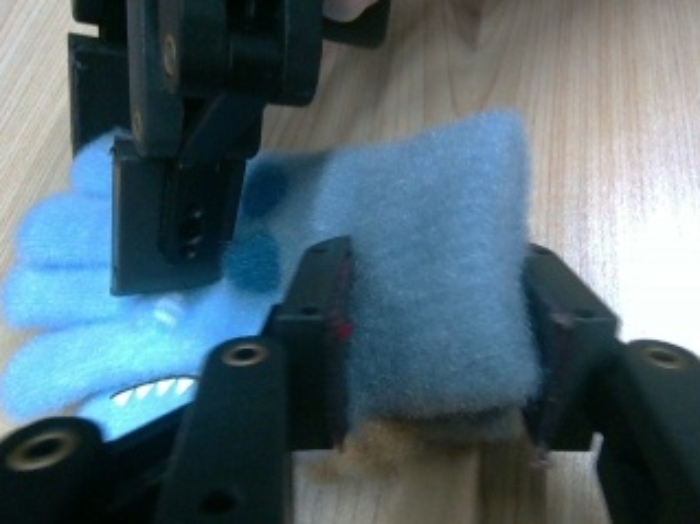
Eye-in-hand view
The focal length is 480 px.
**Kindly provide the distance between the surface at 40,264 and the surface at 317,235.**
~78 mm

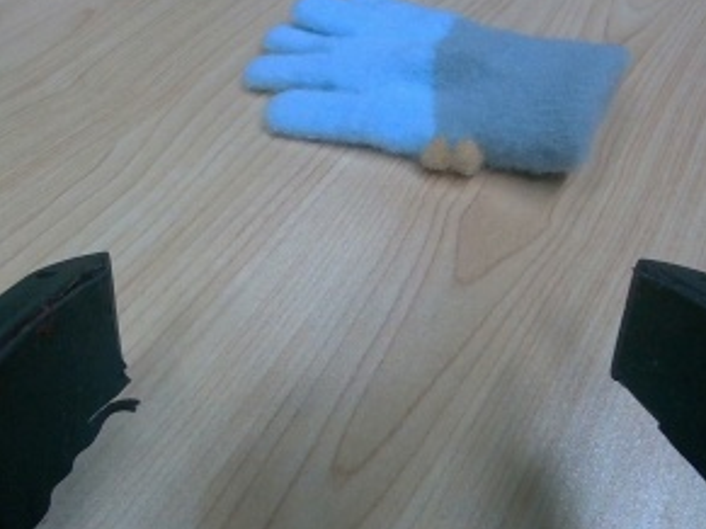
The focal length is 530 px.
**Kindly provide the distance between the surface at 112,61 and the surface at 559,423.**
~217 mm

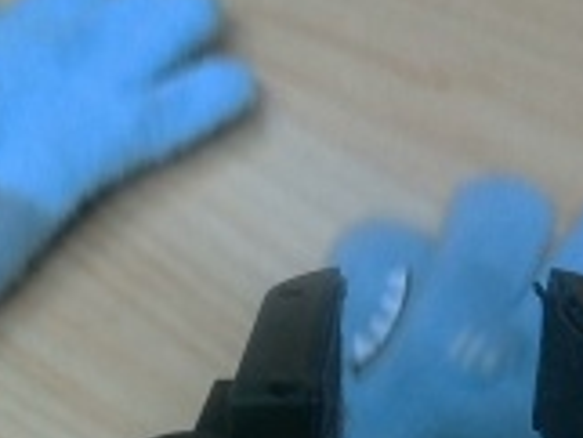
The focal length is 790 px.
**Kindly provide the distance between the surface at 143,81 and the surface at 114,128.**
~14 mm

